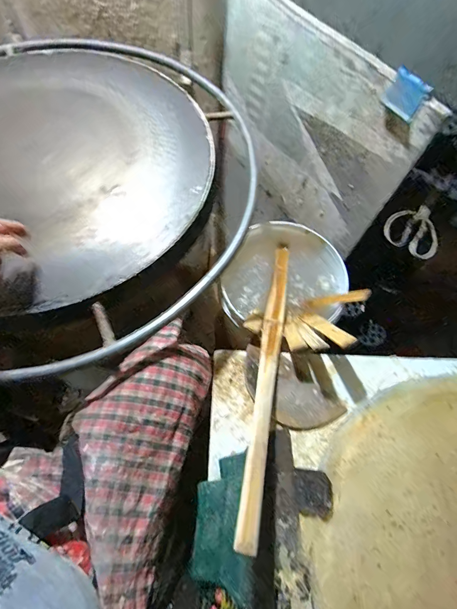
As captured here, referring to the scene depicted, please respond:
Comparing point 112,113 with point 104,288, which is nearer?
point 104,288

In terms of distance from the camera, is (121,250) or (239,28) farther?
(239,28)

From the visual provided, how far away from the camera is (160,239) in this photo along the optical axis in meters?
0.533

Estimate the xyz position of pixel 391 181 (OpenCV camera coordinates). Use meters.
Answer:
(0.328, -0.247, 0.648)

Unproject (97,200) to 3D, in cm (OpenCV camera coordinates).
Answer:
(-22.7, -18.0, 55.9)

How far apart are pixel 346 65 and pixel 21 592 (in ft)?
2.788

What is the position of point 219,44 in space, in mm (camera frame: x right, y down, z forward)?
(-24, -706, 875)

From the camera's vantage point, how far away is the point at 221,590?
47.5 cm

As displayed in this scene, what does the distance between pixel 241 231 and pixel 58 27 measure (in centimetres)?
79.1

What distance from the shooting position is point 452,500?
51.4 cm

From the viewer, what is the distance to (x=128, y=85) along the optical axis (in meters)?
0.687

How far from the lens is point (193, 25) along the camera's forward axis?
0.830 metres

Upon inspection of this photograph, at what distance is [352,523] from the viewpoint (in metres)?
0.494

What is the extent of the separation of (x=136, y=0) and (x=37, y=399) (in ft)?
3.112

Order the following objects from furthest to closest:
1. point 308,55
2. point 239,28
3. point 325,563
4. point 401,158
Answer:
point 239,28
point 308,55
point 401,158
point 325,563

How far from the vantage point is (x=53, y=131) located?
62.3cm

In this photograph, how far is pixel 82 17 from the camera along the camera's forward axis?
2.692 ft

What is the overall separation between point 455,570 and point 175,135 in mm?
846

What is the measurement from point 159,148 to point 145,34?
1.561ft

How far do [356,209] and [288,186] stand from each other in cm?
23.8

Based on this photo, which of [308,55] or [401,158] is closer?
[401,158]

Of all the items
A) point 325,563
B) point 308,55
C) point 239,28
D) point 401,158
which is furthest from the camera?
point 239,28

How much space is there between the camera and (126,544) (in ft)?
1.349
